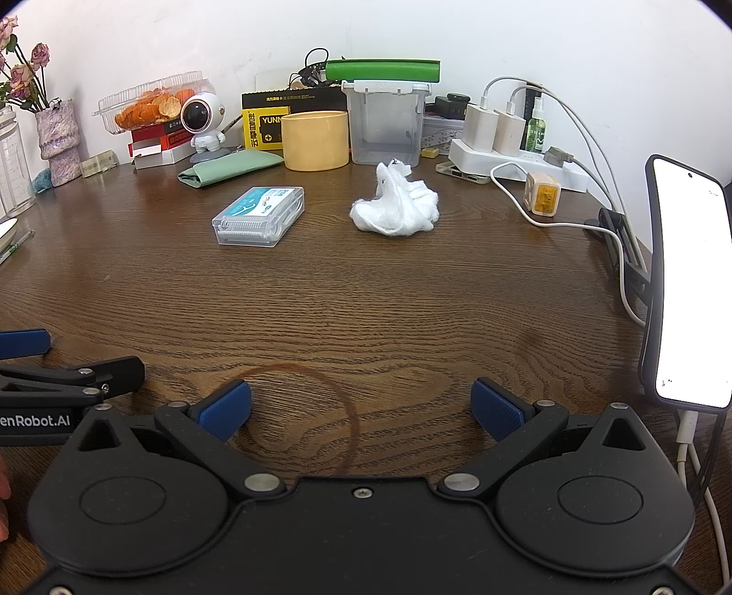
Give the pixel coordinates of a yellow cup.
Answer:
(315, 139)
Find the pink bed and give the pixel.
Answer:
no pink bed in view
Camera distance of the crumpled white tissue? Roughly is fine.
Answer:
261 mm
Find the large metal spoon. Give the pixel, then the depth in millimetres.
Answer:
large metal spoon not visible
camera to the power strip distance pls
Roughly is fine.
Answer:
371 mm
